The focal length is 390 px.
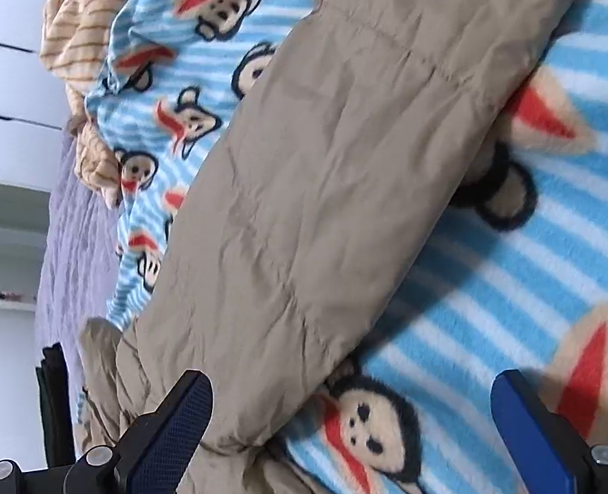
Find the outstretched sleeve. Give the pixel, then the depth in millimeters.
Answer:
(360, 107), 150 millimeters

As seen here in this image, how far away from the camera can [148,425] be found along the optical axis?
0.080 metres

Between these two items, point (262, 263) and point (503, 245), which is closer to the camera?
point (503, 245)

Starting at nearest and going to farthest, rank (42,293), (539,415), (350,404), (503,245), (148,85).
1. (539,415)
2. (503,245)
3. (350,404)
4. (148,85)
5. (42,293)

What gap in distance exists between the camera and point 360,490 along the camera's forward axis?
0.528 feet

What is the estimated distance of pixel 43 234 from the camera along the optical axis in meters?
3.090

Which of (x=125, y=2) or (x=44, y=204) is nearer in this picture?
(x=125, y=2)

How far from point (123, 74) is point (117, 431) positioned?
403 mm

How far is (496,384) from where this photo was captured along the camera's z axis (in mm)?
96

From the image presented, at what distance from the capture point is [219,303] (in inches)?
7.85

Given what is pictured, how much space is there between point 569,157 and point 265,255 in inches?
5.02

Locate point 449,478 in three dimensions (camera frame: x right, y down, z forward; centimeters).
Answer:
(5.4, 8.8, 12.0)

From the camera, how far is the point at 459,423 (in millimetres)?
121

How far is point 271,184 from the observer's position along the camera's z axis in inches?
6.89

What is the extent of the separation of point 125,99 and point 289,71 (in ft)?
0.790

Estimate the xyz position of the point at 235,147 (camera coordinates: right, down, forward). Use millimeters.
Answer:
(-40, -57, 213)

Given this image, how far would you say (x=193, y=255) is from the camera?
237 millimetres

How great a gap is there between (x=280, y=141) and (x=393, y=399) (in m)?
0.127
